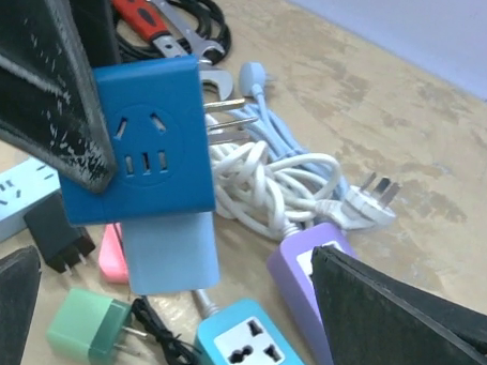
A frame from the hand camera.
(1) So if I just push forward from here, do I pass within 1.2cm of the blue cube socket at <149, 91>? Write 1 for yes and 0 for no.
Solution: 0
(2) Distance the end effector must still advance to draw level with the pink plug? Tell me briefly.
Solution: 11.0cm from the fingertips.
(3) Is the pink plug left or right of the robot hand? Tell me briefly.
Solution: left
(4) How much more must the gripper move forward for its fingers to be level with the blue cube socket at <149, 91>? Tell me briefly.
Solution: Around 5.2cm to go.
